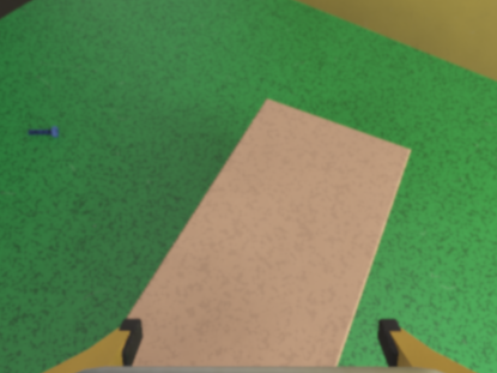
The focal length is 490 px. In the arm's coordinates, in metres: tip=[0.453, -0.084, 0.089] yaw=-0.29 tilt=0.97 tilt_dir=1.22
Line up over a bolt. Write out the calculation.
Bolt: at (44, 132)
Spot straight below the gripper: (254, 354)
Error right in the image ~ -0.139 m
Error up in the image ~ 0.164 m
Image right, in the arm's axes = (cos(yaw), sin(yaw)) = (cos(-0.29), sin(-0.29)) = (0.958, -0.286)
Image up, in the arm's axes = (-sin(yaw), cos(yaw)) = (0.286, 0.958)
Move = error right * image right + error up * image up = -0.139 * (0.958, -0.286) + 0.164 * (0.286, 0.958) = (-0.086, 0.197) m
Goal = tip + move = (0.453, -0.084) + (-0.086, 0.197) = (0.367, 0.113) m
Distance to move = sqrt((-0.086)**2 + 0.197**2) = 0.215 m
Lined up before the move (within 0.02 m)? 0.215 >= 0.02, so no
